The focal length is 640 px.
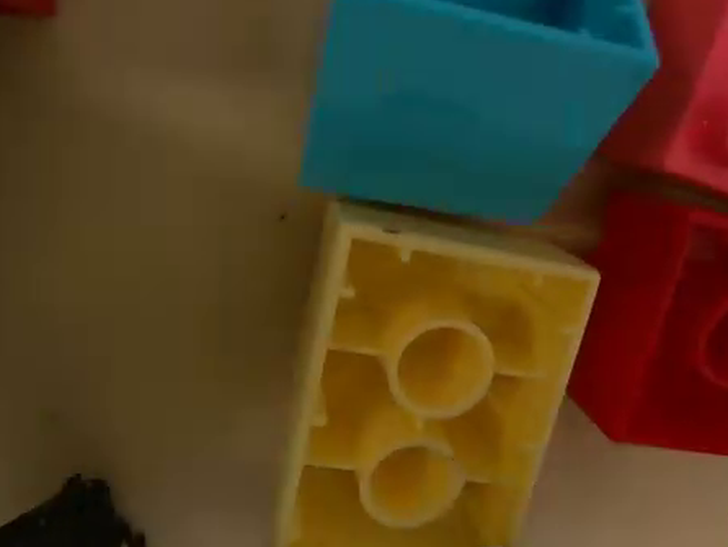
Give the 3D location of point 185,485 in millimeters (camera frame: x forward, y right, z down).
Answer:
(103, -28, 34)

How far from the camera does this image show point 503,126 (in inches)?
2.74

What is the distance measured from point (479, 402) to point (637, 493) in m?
0.050

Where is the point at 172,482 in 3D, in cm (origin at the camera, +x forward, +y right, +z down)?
(10.3, -3.0, 3.3)

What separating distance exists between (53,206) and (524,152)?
63 mm

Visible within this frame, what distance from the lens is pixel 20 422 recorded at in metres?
0.097

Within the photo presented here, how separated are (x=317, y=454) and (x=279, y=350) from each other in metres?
0.021

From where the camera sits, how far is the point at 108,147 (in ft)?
0.290

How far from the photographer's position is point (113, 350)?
0.096 meters

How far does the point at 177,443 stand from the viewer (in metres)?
0.101

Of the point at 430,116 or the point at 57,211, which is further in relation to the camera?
the point at 57,211

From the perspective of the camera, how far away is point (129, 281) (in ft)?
0.307

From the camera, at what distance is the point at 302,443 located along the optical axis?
8.1 centimetres

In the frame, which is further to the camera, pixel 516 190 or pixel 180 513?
pixel 180 513

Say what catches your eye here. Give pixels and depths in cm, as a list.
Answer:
- light yellow brick (428, 394): 8.3 cm
- teal brick (443, 133): 7.1 cm

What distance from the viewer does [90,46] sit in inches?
3.34
